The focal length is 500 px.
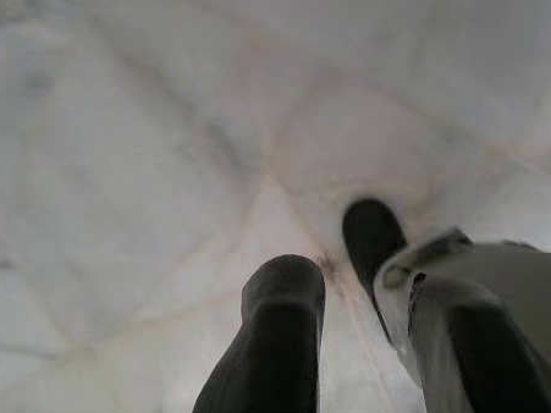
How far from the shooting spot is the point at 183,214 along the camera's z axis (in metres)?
0.655

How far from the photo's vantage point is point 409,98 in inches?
22.99

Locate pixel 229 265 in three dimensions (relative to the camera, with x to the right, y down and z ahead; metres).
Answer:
(-0.060, 0.078, 0.649)

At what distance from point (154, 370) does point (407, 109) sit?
48.3 cm

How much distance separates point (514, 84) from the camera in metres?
0.557

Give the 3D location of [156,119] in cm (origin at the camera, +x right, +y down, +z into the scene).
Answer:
(-15.0, -11.1, 65.1)

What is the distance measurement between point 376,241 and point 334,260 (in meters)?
0.067

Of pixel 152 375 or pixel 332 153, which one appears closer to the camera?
pixel 332 153

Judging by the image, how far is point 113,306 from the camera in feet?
2.258

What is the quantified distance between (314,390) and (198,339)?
2.059 feet

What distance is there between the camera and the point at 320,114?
608 millimetres

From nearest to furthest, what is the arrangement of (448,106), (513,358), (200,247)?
(513,358)
(448,106)
(200,247)

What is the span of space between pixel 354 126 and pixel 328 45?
0.332 feet

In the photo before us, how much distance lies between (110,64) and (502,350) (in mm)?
670

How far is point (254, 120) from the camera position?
625mm

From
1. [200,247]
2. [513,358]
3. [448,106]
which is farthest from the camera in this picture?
[200,247]

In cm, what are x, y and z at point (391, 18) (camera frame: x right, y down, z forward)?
(13.7, -22.1, 58.0)

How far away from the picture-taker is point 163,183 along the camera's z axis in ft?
2.155

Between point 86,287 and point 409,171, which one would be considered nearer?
point 409,171

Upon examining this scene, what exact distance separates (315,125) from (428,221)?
0.183 metres

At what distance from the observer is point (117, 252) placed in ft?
2.226

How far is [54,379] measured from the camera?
723mm

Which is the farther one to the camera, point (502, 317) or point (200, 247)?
point (200, 247)
